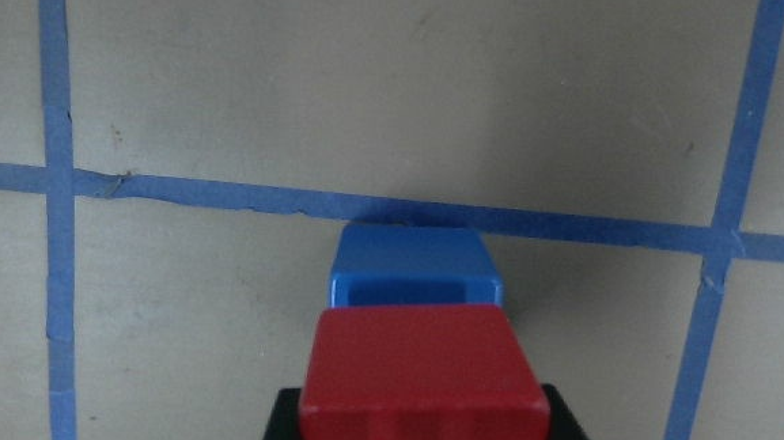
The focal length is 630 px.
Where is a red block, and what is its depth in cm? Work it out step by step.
Location: (424, 410)
Edges: (300, 411), (548, 411)
Size in the image = 548 − 300 = 248 px
Real size ≈ 4.9 cm
Distance from the camera = focal length × real size / size in the image = 630 × 4.9 / 248 = 12.4 cm
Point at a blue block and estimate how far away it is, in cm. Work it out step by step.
Location: (385, 264)
Edges: (333, 265), (493, 265)
Size in the image = 493 − 333 = 160 px
Real size ≈ 4.8 cm
Distance from the camera = focal length × real size / size in the image = 630 × 4.8 / 160 = 18.9 cm
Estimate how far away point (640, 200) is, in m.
0.220
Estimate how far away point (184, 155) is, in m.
0.221
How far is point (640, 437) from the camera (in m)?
0.240
